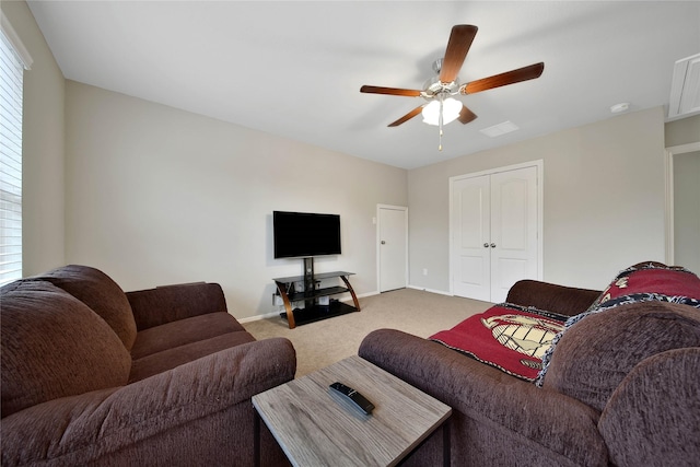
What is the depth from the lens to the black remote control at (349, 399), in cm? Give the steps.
Opposite edges: (333, 383), (372, 413)
Real span across the view ≈ 15.5 cm
Span in pixels = √((372 − 333)² + (413 − 383)²) = 49 px
Focal length ≈ 240 px
Distance from the camera = focal length × real span ÷ span in pixels = 240 × 15.5 ÷ 49 = 75.9 cm
